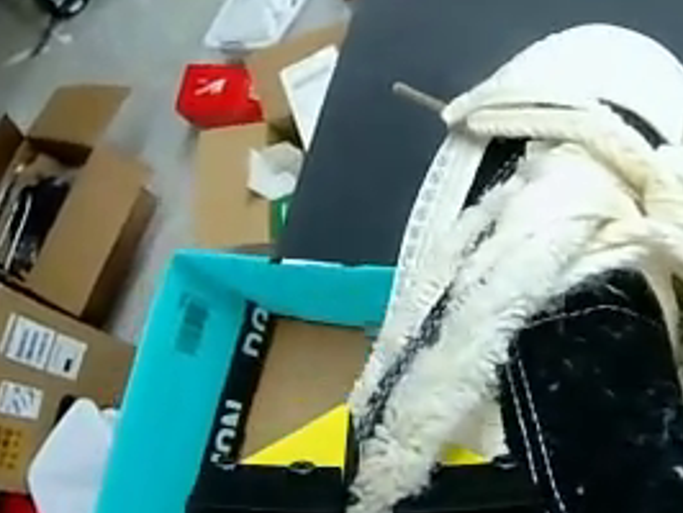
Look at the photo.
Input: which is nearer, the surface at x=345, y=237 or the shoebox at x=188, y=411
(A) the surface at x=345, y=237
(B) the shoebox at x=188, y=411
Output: (B) the shoebox at x=188, y=411
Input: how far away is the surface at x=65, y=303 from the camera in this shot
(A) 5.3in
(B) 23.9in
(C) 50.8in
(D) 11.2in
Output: (C) 50.8in
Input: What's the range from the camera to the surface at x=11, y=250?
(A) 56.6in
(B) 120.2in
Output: (A) 56.6in
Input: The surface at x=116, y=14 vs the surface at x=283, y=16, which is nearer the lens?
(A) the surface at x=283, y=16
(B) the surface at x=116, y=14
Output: (A) the surface at x=283, y=16
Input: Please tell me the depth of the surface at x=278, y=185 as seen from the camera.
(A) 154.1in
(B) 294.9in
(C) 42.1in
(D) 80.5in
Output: (C) 42.1in
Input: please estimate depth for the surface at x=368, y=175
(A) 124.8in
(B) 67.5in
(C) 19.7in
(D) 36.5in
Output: (C) 19.7in
